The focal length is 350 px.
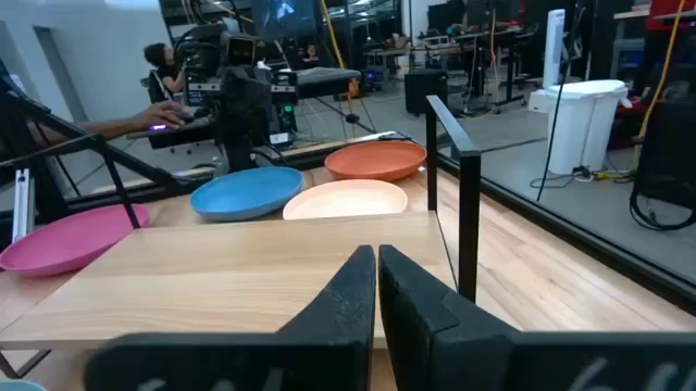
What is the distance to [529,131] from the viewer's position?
3.542 m

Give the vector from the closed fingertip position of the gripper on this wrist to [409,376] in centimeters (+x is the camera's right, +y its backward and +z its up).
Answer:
(0.2, 3.7, -1.9)

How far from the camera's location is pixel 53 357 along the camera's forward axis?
1.123 feet

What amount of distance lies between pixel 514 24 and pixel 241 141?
173.32 inches

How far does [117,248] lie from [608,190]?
2839 mm

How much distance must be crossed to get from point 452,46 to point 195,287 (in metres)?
4.415

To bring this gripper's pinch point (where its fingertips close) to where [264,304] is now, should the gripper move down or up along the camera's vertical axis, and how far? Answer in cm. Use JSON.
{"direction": "down", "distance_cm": 7.7}

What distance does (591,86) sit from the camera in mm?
2576

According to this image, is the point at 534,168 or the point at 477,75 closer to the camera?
the point at 534,168

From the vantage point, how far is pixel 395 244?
0.375 m

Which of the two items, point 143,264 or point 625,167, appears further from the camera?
point 625,167

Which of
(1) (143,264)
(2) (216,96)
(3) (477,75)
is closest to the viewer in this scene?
(1) (143,264)

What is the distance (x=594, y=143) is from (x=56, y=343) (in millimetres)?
3146

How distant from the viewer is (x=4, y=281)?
0.491 meters

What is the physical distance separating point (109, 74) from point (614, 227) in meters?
4.968

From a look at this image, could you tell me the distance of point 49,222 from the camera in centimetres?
69.0

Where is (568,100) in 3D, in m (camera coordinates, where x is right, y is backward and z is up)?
(1.571, -2.482, 0.690)

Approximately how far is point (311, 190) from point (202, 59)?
0.289m

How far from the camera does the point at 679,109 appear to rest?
72.92 inches

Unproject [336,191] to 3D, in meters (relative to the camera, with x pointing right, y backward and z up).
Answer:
(-0.021, -0.651, 0.010)

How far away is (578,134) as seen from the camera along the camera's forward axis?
2560mm

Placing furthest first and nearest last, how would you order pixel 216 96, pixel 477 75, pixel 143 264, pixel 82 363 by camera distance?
pixel 477 75 → pixel 216 96 → pixel 143 264 → pixel 82 363

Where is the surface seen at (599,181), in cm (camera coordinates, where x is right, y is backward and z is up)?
(182.9, -252.5, 11.0)

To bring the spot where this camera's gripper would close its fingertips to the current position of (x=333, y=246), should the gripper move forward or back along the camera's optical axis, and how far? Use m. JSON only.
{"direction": "forward", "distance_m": 0.278}

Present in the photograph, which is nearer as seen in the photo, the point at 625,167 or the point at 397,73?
the point at 625,167

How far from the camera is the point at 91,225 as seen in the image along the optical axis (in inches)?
24.51

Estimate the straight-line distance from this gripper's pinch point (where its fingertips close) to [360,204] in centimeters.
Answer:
47.9
